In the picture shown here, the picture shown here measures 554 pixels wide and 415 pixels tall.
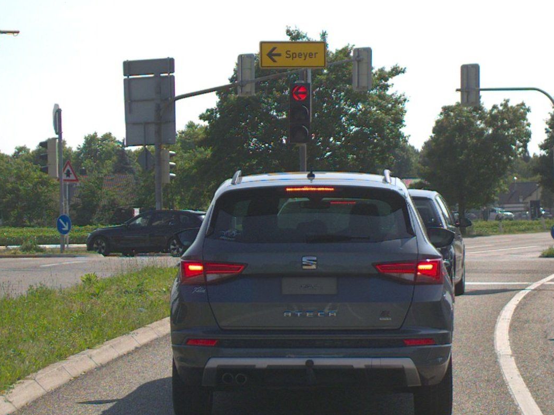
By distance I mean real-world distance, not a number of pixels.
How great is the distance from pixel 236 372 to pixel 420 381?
1.12 meters

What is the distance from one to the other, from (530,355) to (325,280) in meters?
5.73

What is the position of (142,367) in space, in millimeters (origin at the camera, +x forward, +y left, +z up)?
(15110, 1126, -1335)

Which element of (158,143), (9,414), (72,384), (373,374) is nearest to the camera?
(373,374)

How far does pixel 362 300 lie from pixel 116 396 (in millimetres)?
2757

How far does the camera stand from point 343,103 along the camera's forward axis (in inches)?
2927

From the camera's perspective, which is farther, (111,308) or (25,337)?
(111,308)

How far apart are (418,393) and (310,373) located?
847 mm

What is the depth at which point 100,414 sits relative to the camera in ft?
39.3

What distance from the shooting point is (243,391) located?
11.4m

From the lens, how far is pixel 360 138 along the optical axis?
7529 cm

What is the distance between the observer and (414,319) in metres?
10.9

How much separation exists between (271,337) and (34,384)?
9.24ft

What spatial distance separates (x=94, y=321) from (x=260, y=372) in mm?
7344

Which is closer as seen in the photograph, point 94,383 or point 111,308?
point 94,383

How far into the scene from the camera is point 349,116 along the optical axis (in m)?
74.4

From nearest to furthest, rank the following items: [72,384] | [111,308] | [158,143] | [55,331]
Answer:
[72,384] < [55,331] < [111,308] < [158,143]

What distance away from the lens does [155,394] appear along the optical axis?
13169 millimetres

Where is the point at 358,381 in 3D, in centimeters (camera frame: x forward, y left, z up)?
(1096, -50, -105)

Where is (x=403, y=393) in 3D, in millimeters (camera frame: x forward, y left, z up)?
(11285, -790, -1158)

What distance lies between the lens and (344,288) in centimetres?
1089

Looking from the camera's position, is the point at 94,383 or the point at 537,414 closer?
the point at 537,414

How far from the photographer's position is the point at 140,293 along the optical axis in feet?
73.8
